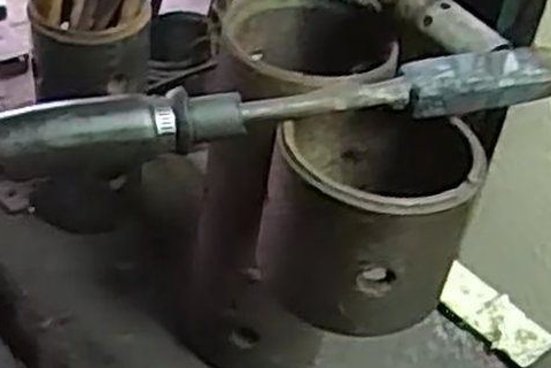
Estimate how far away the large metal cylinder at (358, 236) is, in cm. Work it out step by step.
Edges: (259, 223), (468, 221)
Real span ≈ 9.5 cm
Apparent span = √((468 - 259)² + (223 - 221)²) = 209 px
Focal length ≈ 900 px
Distance from the camera = focal length × real span / apparent span = 900 × 9.5 / 209 = 40.9 cm
